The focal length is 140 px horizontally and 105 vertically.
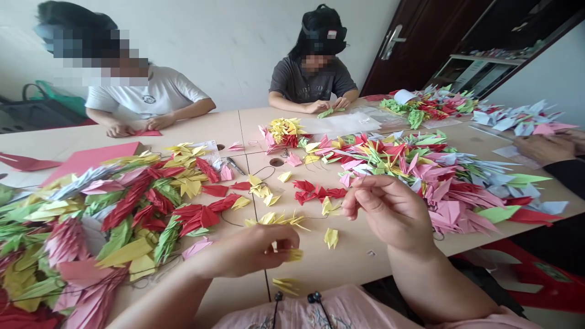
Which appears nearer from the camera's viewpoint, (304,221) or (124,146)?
(304,221)

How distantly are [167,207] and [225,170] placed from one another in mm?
186

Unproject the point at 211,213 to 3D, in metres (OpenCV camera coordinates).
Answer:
(-0.181, 0.152, 0.341)

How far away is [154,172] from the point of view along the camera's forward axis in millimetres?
406

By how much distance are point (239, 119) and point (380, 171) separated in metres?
0.714

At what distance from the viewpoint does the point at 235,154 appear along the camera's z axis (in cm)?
55.3

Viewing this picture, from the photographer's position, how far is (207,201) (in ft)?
1.315

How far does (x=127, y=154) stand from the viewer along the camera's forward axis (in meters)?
0.553

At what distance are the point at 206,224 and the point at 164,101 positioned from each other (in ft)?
2.915

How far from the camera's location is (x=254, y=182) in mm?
435

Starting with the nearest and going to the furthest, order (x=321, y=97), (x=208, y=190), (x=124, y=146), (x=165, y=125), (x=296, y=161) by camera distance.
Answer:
(x=208, y=190)
(x=296, y=161)
(x=124, y=146)
(x=165, y=125)
(x=321, y=97)

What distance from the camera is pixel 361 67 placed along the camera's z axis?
6.068 ft

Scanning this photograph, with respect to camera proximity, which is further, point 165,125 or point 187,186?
point 165,125

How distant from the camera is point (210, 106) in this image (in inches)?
32.38

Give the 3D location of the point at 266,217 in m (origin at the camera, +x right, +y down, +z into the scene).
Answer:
(-0.052, 0.170, 0.351)

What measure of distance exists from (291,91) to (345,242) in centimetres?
105.9

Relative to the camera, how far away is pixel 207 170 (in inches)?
17.89

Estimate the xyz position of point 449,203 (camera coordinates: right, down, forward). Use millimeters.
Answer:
(401, 126, 356)

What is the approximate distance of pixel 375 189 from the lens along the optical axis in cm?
16.6

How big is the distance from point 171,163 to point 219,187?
0.704 feet

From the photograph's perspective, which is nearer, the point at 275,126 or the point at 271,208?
the point at 271,208

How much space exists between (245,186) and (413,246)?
14.98 inches

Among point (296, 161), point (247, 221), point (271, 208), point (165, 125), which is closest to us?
point (247, 221)
